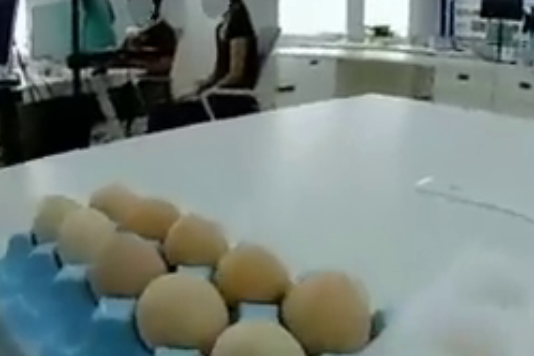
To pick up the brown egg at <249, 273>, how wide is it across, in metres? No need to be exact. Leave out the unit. 0.04
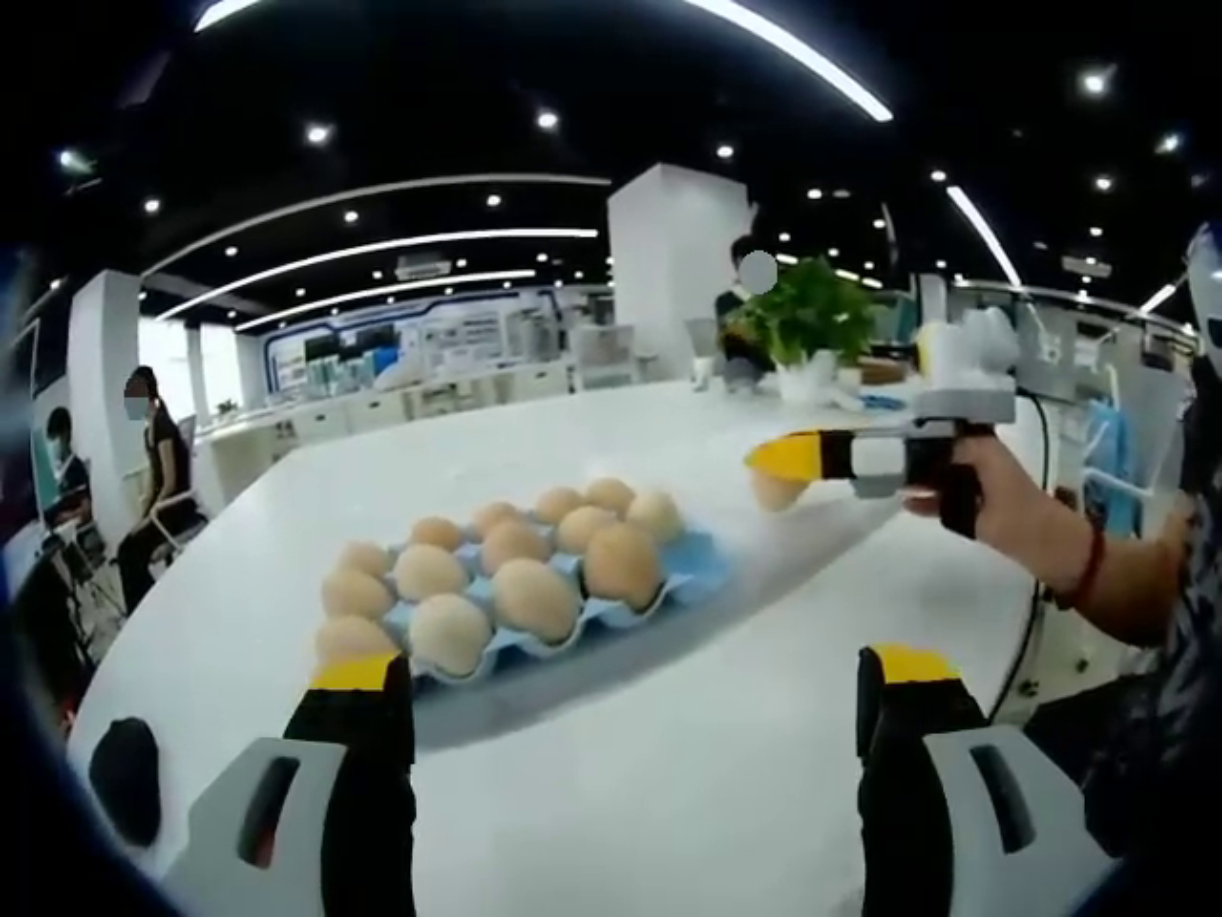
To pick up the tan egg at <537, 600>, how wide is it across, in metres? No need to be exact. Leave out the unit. 0.04
